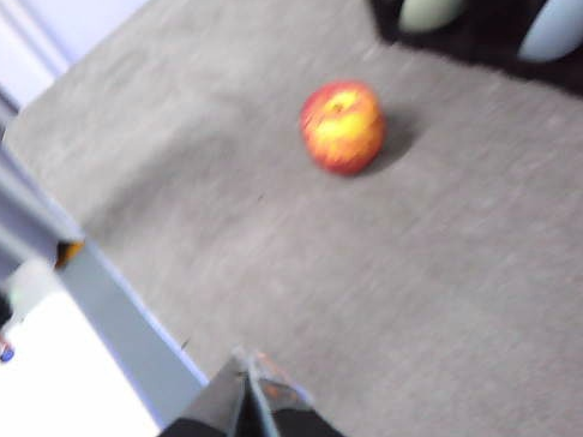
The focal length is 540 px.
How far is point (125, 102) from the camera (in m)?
0.706
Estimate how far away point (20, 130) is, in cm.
78.5
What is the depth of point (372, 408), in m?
0.366
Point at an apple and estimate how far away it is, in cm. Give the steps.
Pixel: (344, 126)
Edge pixels: (329, 85), (358, 172)
Apparent size = √((358 - 329)² + (172 - 85)²) = 92 px
Real size ≈ 7.8 cm
Depth = focal length × real size / apparent size = 540 × 7.8 / 92 = 45.8 cm
